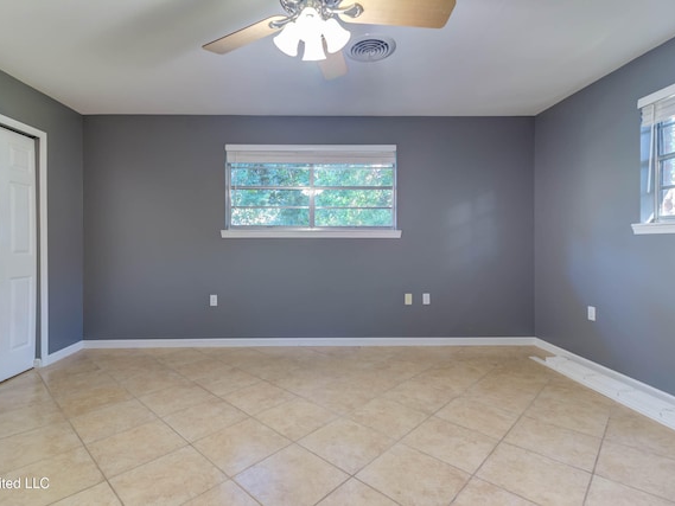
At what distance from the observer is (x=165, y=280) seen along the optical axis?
326cm

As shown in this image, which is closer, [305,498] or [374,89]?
[305,498]

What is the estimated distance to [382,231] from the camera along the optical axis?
132 inches

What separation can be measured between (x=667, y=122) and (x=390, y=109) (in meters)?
2.05

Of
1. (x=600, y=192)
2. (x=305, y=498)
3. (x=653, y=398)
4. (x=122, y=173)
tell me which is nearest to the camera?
(x=305, y=498)

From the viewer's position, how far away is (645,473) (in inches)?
61.6

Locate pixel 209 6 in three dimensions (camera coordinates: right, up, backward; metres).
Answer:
(-0.72, 1.39, -1.73)

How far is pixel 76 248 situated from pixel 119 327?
0.92m

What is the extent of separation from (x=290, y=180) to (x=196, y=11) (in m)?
1.72

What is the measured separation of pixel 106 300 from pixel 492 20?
13.4 feet

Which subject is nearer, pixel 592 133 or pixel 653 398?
pixel 653 398

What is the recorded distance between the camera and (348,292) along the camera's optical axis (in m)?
3.38

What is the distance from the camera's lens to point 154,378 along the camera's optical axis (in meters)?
2.51

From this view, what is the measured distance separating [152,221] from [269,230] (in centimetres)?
124

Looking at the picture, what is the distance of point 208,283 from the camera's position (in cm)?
328

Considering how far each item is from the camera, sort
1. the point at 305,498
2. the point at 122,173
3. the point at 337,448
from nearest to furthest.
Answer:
the point at 305,498
the point at 337,448
the point at 122,173

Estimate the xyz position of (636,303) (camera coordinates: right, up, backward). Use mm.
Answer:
(2221, -381, -2428)

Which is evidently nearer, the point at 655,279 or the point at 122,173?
the point at 655,279

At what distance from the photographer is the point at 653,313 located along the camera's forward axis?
91.0 inches

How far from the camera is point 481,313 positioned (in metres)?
3.44

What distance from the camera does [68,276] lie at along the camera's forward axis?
9.86 ft

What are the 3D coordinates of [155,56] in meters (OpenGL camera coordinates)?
(-1.29, 1.40, -2.18)

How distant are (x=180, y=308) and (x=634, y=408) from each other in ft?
12.5
